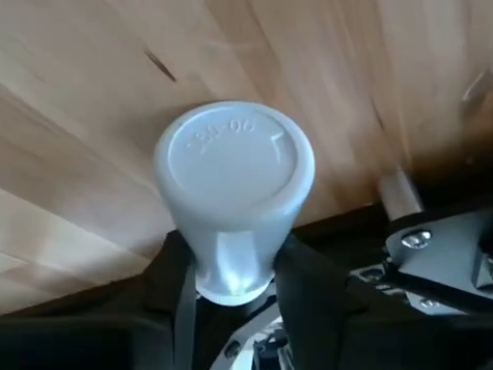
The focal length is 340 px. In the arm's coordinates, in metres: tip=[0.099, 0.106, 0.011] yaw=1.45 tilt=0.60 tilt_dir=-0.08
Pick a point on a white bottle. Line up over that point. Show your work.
White bottle: at (235, 156)
Going straight down, the gripper lands at: (240, 244)
Error right in the picture ≈ -0.004 m
Error up in the picture ≈ 0.036 m
Picture right, in the arm's axes = (cos(yaw), sin(yaw)) = (cos(1.45), sin(1.45)) = (0.121, 0.993)
Picture up, in the arm's axes = (-sin(yaw), cos(yaw)) = (-0.993, 0.121)
Move = error right × picture right + error up × picture up = -0.004 × (0.121, 0.993) + 0.036 × (-0.993, 0.121) = (-0.036, 0.000) m
New position = tip + move = (0.099, 0.106) + (-0.036, 0.000) = (0.063, 0.106) m
Length of the move = √((-0.036)² + 0.000²) = 0.036 m
Lined up already (within 0.02 m)? 0.036 ≥ 0.02, so no
